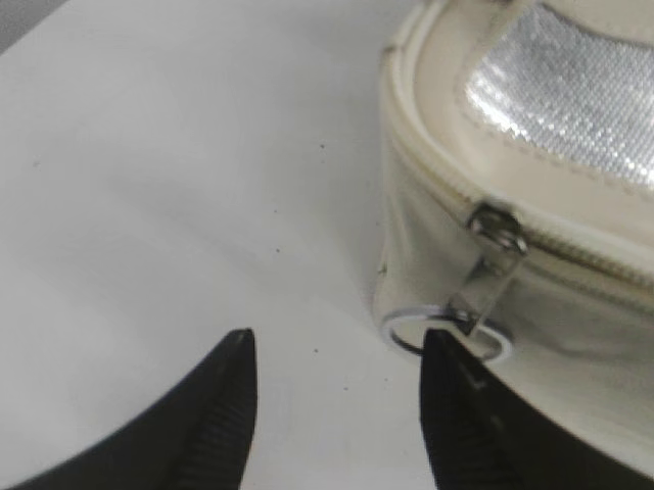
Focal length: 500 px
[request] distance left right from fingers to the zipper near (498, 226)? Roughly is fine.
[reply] 3 centimetres right.
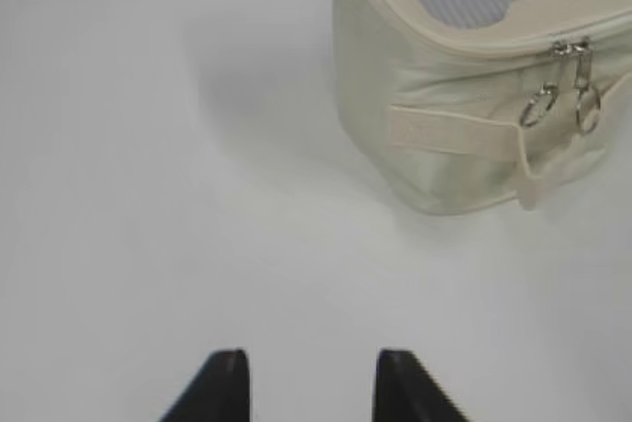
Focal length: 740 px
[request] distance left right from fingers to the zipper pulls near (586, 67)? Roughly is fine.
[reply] 15 centimetres right.
